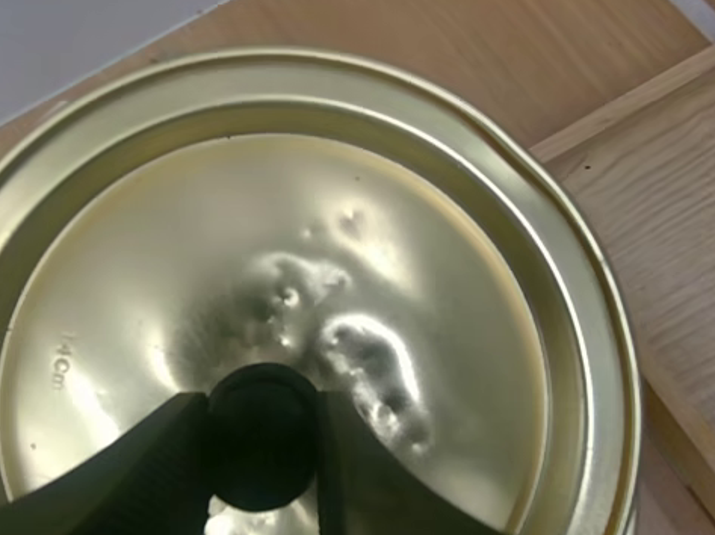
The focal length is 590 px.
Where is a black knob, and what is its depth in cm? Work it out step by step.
Location: (262, 440)
Edge pixels: (257, 512), (263, 364)
Size in the image = √((263 - 257)² + (512 - 364)²) = 148 px
Real size ≈ 3.0 cm
Depth = focal length · real size / size in the image = 590 · 3.0 / 148 = 12.0 cm
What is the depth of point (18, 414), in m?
0.145
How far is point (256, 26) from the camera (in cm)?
28.0
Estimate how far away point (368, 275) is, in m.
0.147
